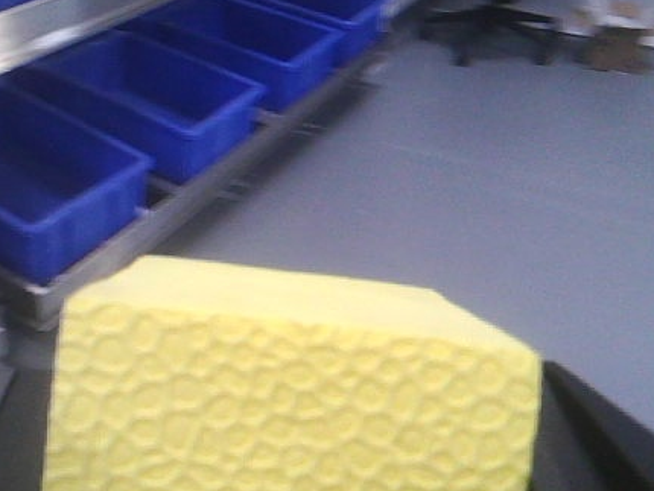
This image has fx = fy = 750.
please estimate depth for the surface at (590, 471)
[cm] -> approximately 9.3 cm
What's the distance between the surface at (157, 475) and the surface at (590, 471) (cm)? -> approximately 5.0 cm
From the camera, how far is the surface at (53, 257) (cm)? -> approximately 151.0 cm
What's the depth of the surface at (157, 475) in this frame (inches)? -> approximately 3.4 in
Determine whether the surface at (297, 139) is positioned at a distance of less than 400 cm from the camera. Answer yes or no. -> yes
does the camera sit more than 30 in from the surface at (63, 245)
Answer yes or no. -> yes
